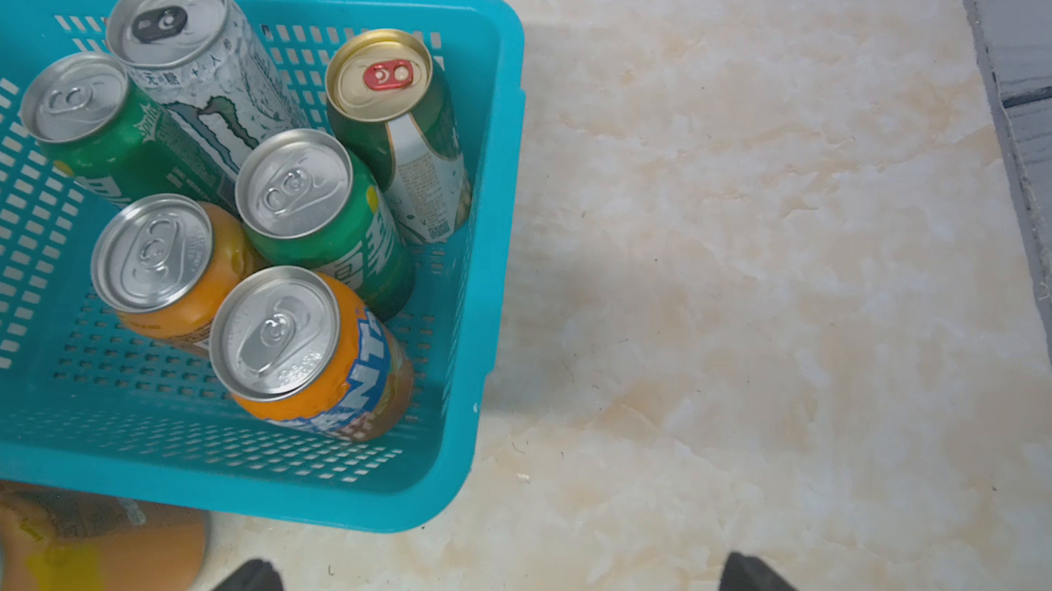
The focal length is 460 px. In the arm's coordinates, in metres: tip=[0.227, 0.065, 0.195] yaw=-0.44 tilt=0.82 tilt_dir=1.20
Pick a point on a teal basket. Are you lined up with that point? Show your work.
Teal basket: pixel (3, 381)
Where the gripper would land if it went straight down: (526, 510)
Error right in the picture ≈ -0.327 m
Error up in the picture ≈ 0.067 m
Picture right, in the arm's axes = (cos(yaw), sin(yaw)) = (cos(-0.44), sin(-0.44)) = (0.905, -0.426)
Picture up, in the arm's axes = (-sin(yaw), cos(yaw)) = (0.426, 0.905)
Move = error right × picture right + error up × picture up = -0.327 × (0.905, -0.426) + 0.067 × (0.426, 0.905) = (-0.267, 0.200) m
Goal = tip + move = (0.227, 0.065) + (-0.267, 0.200) = (-0.040, 0.265) m
Distance to move = √((-0.267)² + 0.200²) = 0.334 m
Lined up (within 0.02 m)? 0.334 ≥ 0.02, so no
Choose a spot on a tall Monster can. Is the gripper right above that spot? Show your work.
Tall Monster can: pixel (187, 47)
Where the gripper would land if it went straight down: (526, 510)
Error right in the picture ≈ -0.139 m
Error up in the picture ≈ 0.176 m
Picture right, in the arm's axes = (cos(yaw), sin(yaw)) = (cos(-0.44), sin(-0.44)) = (0.905, -0.426)
Picture up, in the arm's axes = (-sin(yaw), cos(yaw)) = (0.426, 0.905)
Move = error right × picture right + error up × picture up = -0.139 × (0.905, -0.426) + 0.176 × (0.426, 0.905) = (-0.051, 0.218) m
Goal = tip + move = (0.227, 0.065) + (-0.051, 0.218) = (0.176, 0.283) m
Distance to move = √((-0.051)² + 0.218²) = 0.224 m
Lined up (within 0.02 m)? 0.224 ≥ 0.02, so no
